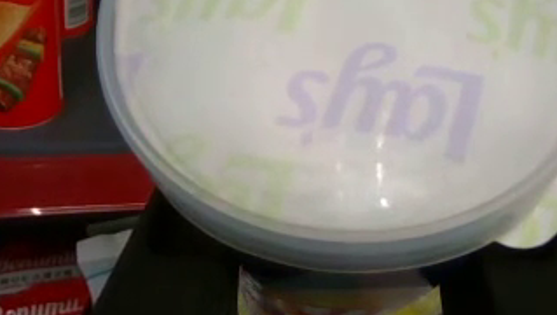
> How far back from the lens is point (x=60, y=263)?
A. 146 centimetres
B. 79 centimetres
B
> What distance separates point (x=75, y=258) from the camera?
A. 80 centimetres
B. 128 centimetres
A
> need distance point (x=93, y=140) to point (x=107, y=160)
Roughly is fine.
2 centimetres.
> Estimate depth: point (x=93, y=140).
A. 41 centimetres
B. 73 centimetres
A
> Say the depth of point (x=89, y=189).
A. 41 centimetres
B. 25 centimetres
A
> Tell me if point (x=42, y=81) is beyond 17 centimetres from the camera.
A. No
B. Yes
B
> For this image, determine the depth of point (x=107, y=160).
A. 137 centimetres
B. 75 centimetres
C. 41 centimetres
C
